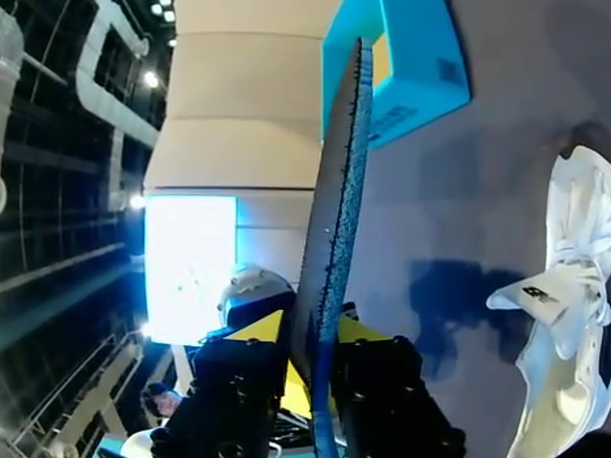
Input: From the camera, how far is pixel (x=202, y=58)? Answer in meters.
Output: about 1.92 metres
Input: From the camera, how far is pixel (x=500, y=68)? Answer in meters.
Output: about 0.25 metres
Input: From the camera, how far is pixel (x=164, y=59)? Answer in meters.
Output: about 4.73 metres
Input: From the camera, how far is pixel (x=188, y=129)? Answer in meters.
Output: about 2.00 metres
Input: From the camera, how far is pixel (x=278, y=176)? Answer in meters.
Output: about 1.94 metres
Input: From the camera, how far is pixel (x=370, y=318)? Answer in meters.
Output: about 0.72 metres
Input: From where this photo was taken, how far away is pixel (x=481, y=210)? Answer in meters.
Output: about 0.33 metres
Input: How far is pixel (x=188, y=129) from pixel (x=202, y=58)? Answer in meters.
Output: about 0.65 metres
